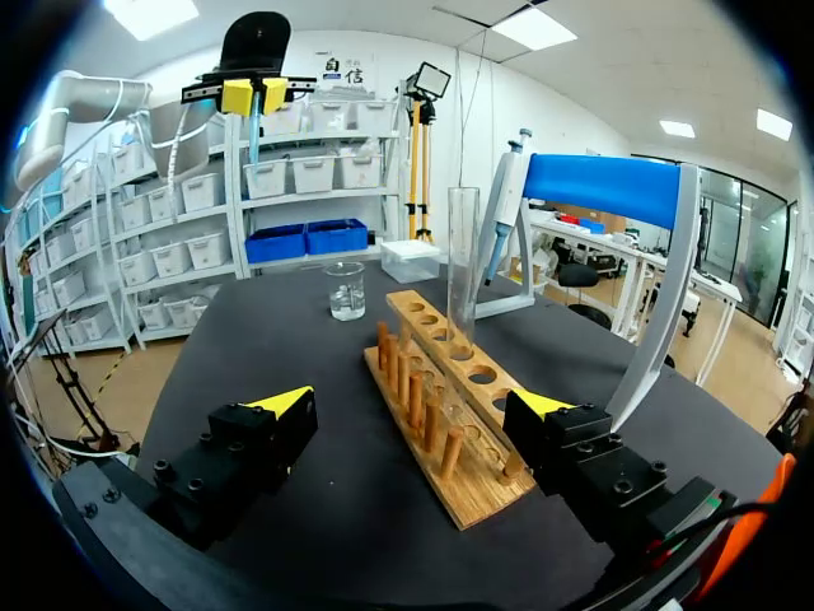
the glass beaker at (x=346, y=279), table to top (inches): 3
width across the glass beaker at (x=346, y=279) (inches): 2
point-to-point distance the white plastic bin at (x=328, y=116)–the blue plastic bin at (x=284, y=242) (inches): 36
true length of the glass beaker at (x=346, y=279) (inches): 4
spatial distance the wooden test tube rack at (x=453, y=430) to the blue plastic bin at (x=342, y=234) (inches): 67
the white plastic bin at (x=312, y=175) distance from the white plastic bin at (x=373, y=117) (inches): 23
